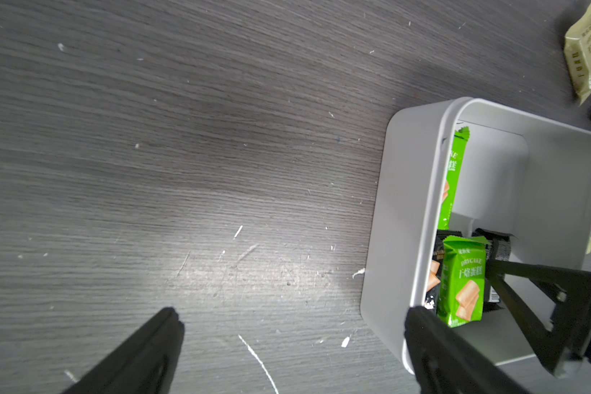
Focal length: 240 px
Would a small move of the gripper to the camera's right take it farther from the green DRYCAKE packet located at 461,295?
no
If arms enter from the left and right edges of the photo and the nearer arm always does the grasp, should the left arm take the storage box located at 533,171?
no
Swiping the green DRYCAKE packet located at 461,295 toward the gripper: left or right, from the camera's view?
left
If a marble started at the black packet located at 435,298 and rolled straight toward the right edge of the photo, would it cross the photo's centre line?
no
